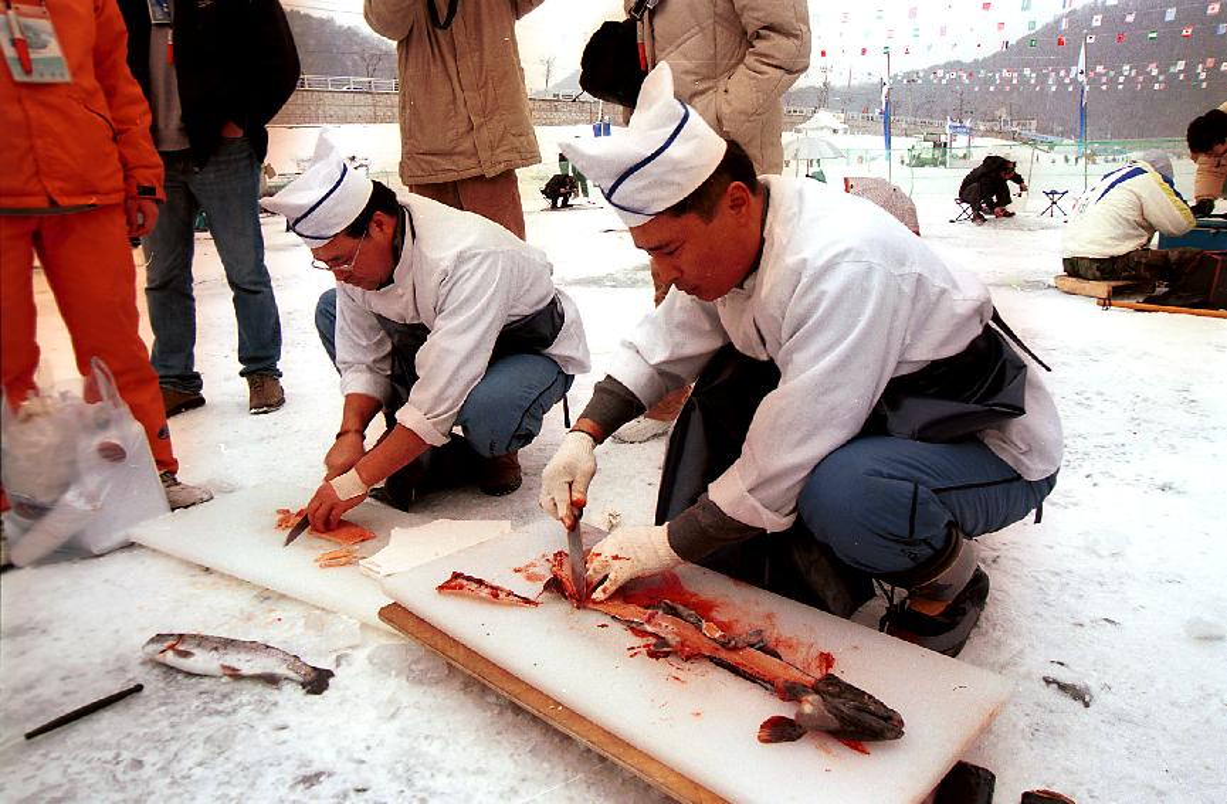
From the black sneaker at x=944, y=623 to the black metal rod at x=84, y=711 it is 5.0 feet.
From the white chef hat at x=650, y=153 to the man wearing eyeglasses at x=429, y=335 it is 3.3 feet.
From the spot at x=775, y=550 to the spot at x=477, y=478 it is 3.5 feet.
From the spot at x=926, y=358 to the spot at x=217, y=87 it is 3.8 feet.
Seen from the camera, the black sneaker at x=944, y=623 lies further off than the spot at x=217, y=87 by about 1.6 feet.
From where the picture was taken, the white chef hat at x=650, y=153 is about 5.1 feet away.
